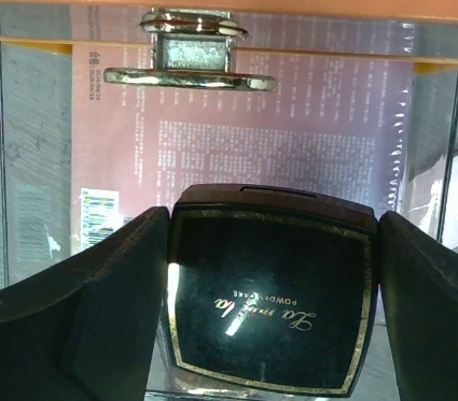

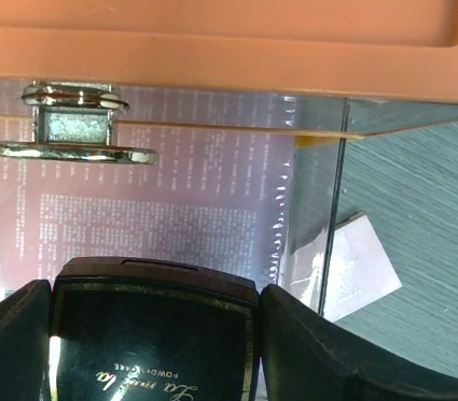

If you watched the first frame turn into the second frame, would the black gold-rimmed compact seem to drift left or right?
left

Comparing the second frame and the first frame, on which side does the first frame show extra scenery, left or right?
left

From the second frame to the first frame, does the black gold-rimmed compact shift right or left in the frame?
right

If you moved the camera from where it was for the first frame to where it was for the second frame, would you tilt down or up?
up

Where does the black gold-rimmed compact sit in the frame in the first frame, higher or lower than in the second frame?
higher

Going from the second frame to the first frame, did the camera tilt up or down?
down

